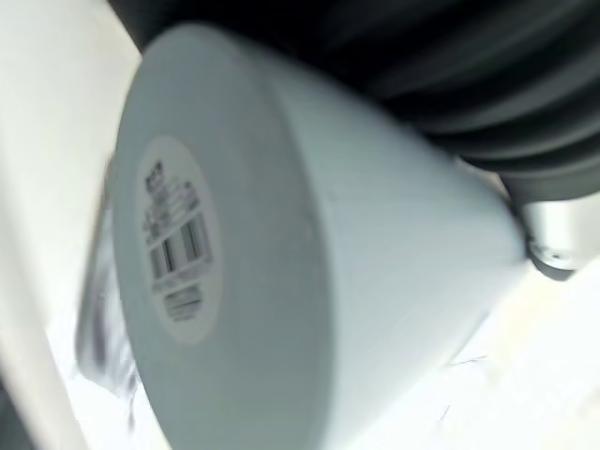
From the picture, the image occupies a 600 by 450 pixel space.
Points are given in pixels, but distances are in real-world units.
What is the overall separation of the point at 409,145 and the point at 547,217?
0.05 metres

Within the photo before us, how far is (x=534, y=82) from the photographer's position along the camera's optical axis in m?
0.05

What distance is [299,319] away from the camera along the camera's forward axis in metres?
0.05

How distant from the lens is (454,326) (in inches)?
2.77

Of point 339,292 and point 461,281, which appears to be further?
point 461,281

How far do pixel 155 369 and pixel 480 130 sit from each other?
0.10m

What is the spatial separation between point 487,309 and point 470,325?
0.42 inches

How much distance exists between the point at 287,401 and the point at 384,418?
21mm

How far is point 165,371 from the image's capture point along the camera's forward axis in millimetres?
76

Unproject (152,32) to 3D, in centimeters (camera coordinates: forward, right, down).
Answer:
(6.1, -3.2, -4.3)

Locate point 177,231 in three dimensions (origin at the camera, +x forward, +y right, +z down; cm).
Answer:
(6.5, -2.8, -0.2)

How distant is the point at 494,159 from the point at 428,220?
0.02 meters

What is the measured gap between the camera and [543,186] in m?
0.07

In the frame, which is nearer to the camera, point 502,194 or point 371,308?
point 371,308

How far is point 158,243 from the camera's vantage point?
0.07m

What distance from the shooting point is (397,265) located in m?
0.06

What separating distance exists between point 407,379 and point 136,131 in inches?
3.28

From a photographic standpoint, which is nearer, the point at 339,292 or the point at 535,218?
the point at 339,292

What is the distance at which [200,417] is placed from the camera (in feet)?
0.22

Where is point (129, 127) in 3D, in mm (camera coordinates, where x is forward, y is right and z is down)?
(73, -44, -28)

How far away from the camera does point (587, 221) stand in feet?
0.25
